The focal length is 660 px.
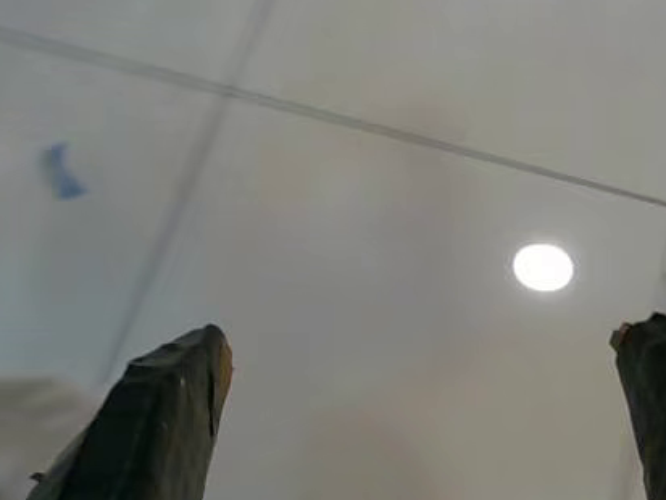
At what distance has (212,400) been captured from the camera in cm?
10.4

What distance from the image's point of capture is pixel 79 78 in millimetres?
970

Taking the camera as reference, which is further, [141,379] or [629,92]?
[629,92]

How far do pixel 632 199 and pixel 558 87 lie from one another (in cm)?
17.6

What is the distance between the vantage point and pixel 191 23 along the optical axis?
95.6cm

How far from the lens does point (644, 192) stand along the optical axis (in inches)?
30.89

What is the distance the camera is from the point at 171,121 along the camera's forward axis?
0.935 metres

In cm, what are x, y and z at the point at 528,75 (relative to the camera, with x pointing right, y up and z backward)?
(25.8, 23.1, -85.2)

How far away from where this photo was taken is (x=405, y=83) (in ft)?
2.859

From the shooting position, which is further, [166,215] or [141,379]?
[166,215]

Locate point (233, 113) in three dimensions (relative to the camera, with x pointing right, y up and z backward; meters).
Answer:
(-0.138, 0.189, -0.913)

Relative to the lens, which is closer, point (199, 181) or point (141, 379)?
point (141, 379)

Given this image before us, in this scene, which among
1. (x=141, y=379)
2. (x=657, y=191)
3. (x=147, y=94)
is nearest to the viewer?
(x=141, y=379)

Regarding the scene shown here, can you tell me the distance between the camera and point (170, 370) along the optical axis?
0.289 ft

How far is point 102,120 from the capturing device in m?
0.946

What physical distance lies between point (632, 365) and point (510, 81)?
81.0 cm

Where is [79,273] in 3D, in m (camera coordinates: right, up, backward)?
(-0.337, -0.031, -0.879)

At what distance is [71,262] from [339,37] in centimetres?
47.4

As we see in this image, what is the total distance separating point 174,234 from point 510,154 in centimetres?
45.5

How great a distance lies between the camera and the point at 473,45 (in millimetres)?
874

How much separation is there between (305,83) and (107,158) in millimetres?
298

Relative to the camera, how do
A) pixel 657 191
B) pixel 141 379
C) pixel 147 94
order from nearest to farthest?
pixel 141 379 → pixel 657 191 → pixel 147 94

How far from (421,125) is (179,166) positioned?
1.107ft
